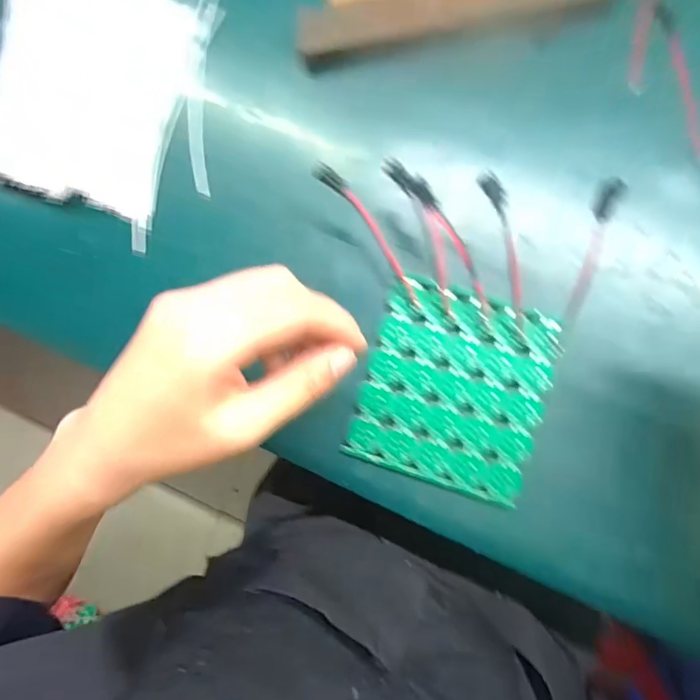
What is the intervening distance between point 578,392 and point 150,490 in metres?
0.834

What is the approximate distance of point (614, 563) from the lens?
276 millimetres

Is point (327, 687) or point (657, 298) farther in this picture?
point (657, 298)

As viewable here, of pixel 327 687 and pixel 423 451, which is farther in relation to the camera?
pixel 423 451

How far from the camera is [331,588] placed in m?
0.298

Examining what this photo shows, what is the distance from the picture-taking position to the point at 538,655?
35.0cm

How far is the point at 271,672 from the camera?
0.212 metres

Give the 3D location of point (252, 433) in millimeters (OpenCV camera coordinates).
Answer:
(-41, 35, 191)

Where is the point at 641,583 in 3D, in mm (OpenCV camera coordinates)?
(174, 139, 272)

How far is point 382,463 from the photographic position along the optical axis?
281 millimetres

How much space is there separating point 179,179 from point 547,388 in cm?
27.5

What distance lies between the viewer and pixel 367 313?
0.286 m

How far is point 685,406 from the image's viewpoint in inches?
10.84

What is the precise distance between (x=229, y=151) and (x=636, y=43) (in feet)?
0.872

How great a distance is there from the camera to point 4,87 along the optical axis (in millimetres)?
307

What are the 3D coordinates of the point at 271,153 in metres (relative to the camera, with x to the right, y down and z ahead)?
(-0.055, -0.135, 0.315)

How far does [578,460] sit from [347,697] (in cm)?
18.4

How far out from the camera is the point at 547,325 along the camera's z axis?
27.7cm

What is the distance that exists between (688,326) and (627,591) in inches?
6.43

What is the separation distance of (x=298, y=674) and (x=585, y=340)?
0.798 ft
